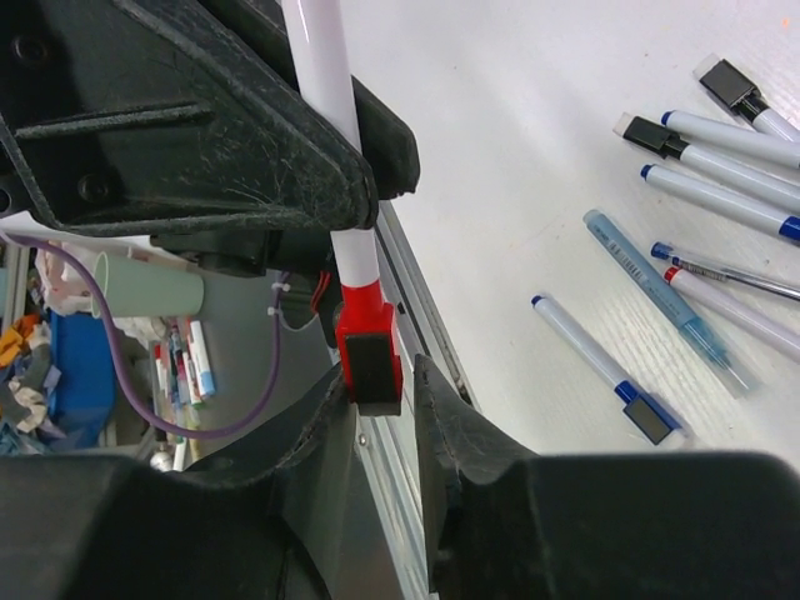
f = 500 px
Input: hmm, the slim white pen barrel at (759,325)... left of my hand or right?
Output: Right.
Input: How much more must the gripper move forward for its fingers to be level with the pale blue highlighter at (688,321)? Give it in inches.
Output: 2.3 inches.
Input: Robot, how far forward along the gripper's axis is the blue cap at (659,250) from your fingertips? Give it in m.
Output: 0.096 meters.
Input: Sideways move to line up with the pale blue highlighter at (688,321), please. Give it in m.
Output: Right 0.139 meters.
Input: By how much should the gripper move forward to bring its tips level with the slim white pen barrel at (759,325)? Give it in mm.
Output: 46 millimeters.
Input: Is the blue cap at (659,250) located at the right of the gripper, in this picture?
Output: Yes.
